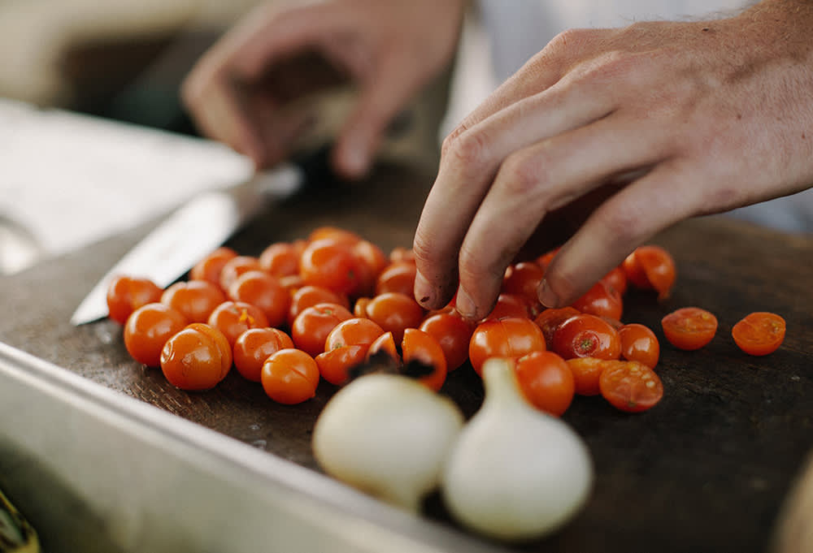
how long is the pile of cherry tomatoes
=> ~25.0 cm
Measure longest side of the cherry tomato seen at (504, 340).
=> ~2.6 cm
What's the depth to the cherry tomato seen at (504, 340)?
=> ~30.9 cm
